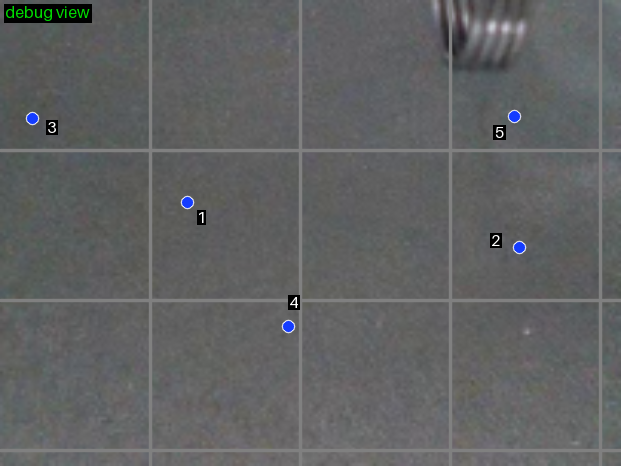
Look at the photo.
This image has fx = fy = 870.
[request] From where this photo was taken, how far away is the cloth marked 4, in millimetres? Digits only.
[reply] 215
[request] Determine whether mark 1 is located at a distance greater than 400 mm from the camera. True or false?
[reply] false
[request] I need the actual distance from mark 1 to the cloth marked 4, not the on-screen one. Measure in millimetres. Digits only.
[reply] 40
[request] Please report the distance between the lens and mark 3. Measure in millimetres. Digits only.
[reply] 226
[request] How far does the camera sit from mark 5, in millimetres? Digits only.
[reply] 213
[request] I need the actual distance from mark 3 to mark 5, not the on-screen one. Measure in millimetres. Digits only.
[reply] 121
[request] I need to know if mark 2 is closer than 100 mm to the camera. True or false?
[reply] false
